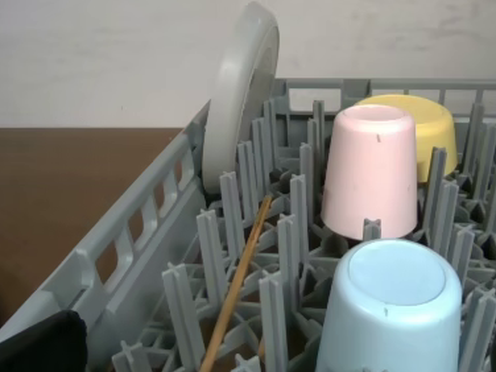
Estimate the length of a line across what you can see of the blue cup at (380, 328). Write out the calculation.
True size: about 6.0 cm
Edge pixels: (324, 325), (459, 333)
Size in pixels = sqrt((459 - 324)^2 + (333 - 325)^2) = 135 px
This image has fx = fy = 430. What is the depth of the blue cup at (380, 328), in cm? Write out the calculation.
Depth = focal length * true size / size in pixels = 430 * 6.0 / 135 = 19.1 cm
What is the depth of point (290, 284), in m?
0.294
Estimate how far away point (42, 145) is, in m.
0.621
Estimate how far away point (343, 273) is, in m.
0.199
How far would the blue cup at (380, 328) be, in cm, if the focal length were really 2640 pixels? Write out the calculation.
Depth = focal length * true size / size in pixels = 2640 * 6.0 / 135 = 117.3 cm
